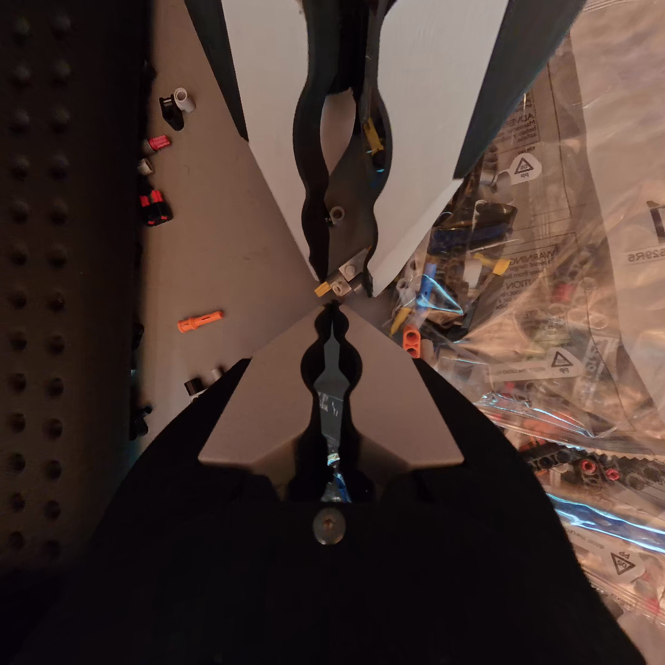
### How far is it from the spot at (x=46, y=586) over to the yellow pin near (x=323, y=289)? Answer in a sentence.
The distance of the spot at (x=46, y=586) from the yellow pin near (x=323, y=289) is about 213 millimetres.

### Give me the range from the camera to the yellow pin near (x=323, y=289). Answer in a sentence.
In this image, the depth of the yellow pin near (x=323, y=289) is roughly 141 millimetres.

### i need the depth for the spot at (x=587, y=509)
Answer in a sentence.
Judging by eye, the spot at (x=587, y=509) is 128 millimetres from the camera.

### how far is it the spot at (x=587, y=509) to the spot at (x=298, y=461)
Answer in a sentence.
The distance from the spot at (x=587, y=509) to the spot at (x=298, y=461) is 146 millimetres.

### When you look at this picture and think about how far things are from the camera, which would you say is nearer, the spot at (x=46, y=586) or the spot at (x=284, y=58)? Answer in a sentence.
Of the spot at (x=46, y=586) and the spot at (x=284, y=58), the one in front from the camera's view is the spot at (x=284, y=58).

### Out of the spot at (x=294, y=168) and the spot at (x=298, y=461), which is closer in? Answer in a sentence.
Of the spot at (x=294, y=168) and the spot at (x=298, y=461), the camera is closer to the spot at (x=298, y=461).

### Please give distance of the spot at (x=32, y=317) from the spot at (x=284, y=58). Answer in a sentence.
The distance from the spot at (x=32, y=317) to the spot at (x=284, y=58) is 171 millimetres.

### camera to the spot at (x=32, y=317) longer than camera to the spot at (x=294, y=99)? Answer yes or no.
Yes.

